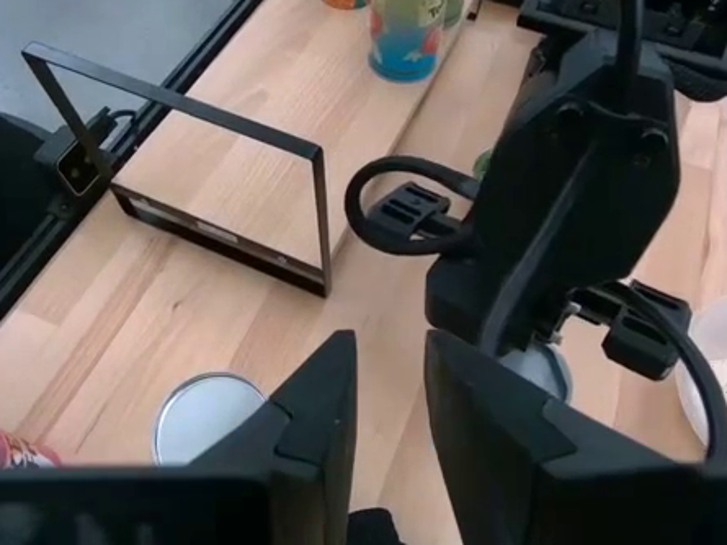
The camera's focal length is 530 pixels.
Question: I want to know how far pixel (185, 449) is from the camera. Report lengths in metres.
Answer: Its depth is about 0.282 m.

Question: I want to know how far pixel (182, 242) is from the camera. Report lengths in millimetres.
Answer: 454 mm or so.

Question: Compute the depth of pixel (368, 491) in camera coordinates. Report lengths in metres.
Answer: Somewhere near 0.365 m.

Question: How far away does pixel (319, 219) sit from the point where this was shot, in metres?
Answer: It's about 0.333 m away.

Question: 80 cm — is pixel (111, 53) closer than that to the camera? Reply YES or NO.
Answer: NO

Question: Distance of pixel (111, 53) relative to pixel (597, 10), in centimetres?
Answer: ~188.0 cm

